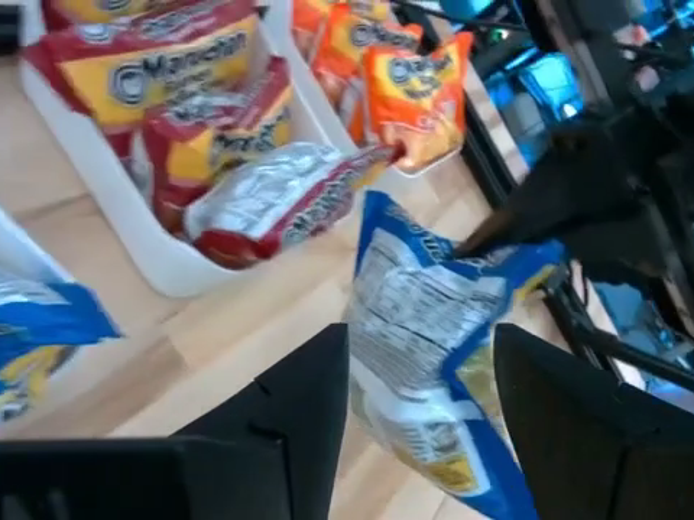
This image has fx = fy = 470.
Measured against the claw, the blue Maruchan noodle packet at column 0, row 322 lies left.
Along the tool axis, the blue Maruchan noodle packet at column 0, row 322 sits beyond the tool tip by 3.4 cm.
